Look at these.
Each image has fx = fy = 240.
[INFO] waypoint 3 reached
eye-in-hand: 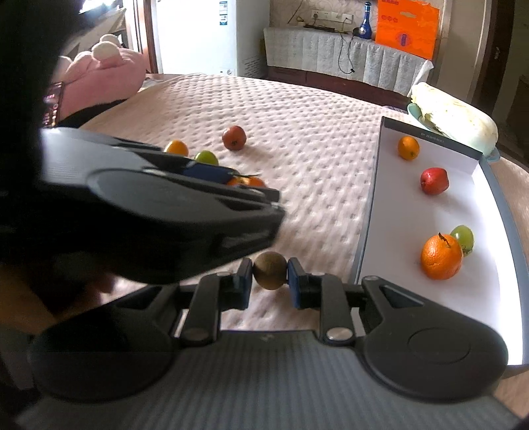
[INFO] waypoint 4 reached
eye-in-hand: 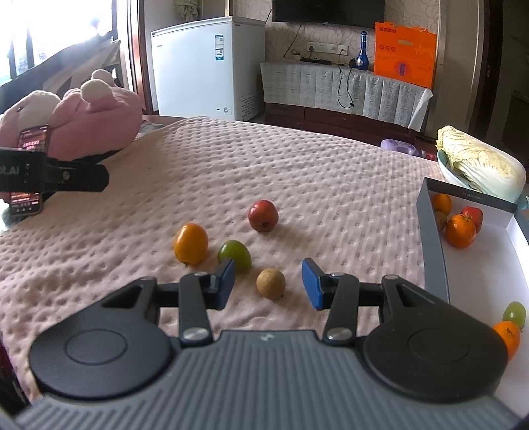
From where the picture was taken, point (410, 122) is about 4.6 ft away.
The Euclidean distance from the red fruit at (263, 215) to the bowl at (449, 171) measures 1.0 ft.
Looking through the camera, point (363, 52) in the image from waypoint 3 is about 4.4 ft away.
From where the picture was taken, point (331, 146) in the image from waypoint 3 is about 1.1 ft away.
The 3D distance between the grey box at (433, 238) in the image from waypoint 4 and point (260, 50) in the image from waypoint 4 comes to 6.8 ft.
